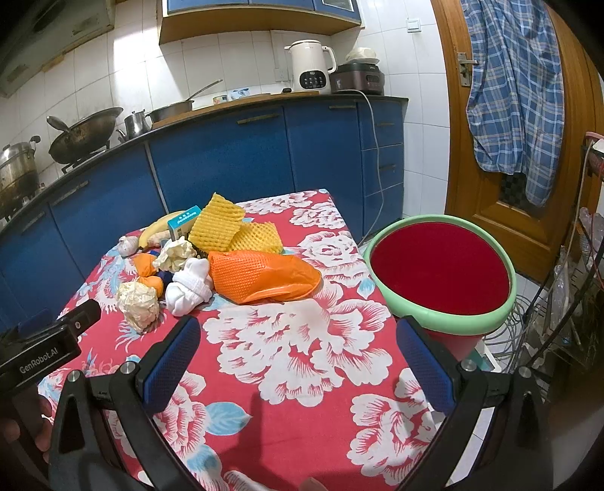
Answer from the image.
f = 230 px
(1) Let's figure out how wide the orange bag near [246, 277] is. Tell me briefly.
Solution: About 2.0 inches.
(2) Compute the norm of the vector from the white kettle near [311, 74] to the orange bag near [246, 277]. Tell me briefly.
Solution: Approximately 38.3 inches.
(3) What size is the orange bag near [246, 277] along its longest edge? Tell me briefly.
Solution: It's 4.7 inches long.
